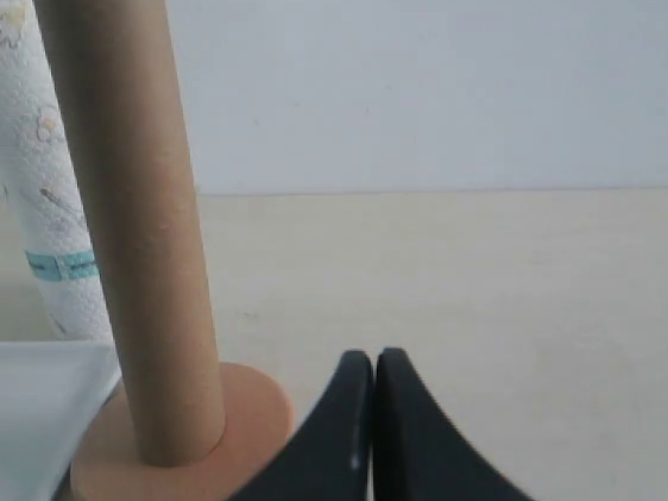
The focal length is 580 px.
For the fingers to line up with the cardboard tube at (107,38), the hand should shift 10 cm left.
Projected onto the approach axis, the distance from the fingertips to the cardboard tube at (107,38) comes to 14 cm.
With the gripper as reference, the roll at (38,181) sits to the left.
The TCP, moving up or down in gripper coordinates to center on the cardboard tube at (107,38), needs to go 6 cm up.
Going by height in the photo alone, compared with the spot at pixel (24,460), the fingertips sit higher.
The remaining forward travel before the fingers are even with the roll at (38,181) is 28 cm.
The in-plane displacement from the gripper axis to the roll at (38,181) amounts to 22 cm left and 3 cm down.
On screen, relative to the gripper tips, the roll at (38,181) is higher.
